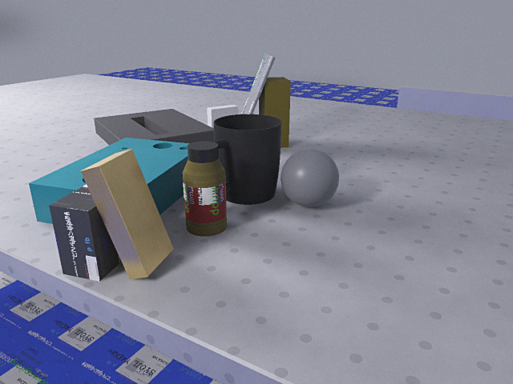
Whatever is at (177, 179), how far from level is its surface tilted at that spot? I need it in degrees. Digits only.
90
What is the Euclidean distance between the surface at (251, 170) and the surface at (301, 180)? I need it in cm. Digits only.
6
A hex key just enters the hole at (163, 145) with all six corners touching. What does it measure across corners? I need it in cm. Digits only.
3
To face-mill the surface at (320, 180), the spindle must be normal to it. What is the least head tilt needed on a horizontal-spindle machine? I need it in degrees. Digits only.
16
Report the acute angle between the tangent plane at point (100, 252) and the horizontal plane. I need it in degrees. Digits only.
90
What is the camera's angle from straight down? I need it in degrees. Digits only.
67
